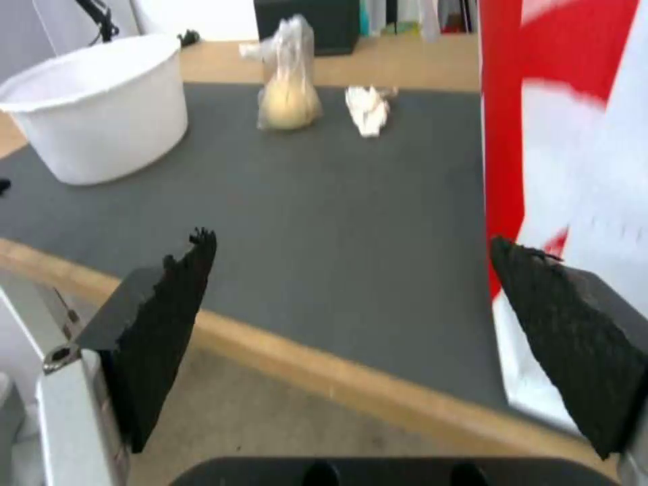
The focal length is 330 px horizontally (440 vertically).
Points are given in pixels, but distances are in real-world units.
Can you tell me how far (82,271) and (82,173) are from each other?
0.466 feet

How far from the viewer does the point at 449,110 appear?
0.453 metres

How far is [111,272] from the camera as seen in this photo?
1.052 ft

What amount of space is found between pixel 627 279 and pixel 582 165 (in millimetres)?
42

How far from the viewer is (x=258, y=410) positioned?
3.418 ft

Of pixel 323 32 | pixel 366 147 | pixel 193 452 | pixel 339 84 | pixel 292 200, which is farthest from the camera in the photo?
pixel 193 452

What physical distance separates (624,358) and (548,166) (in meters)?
0.096

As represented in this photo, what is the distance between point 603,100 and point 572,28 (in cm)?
2.4

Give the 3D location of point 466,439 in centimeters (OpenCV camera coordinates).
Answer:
(8.8, 9.0, 20.3)

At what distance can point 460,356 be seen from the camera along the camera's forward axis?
0.223m

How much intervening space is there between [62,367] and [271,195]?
1.024 ft

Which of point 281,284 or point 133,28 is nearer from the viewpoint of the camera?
point 281,284

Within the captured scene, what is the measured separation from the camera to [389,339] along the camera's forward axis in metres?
0.238

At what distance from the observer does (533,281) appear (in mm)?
97

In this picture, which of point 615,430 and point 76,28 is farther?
point 76,28

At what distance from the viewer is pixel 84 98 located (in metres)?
0.364

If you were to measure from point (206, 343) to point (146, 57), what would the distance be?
43.5cm

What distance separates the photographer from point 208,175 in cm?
41.7

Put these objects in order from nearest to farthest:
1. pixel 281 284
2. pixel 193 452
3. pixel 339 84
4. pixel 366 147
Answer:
pixel 281 284
pixel 366 147
pixel 339 84
pixel 193 452

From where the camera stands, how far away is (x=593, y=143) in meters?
0.129

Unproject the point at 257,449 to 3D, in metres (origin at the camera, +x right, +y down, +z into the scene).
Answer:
(-0.192, 0.449, 0.968)

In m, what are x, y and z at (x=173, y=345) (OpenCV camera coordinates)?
(-0.042, 0.021, 0.092)

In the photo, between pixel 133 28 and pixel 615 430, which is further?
pixel 133 28
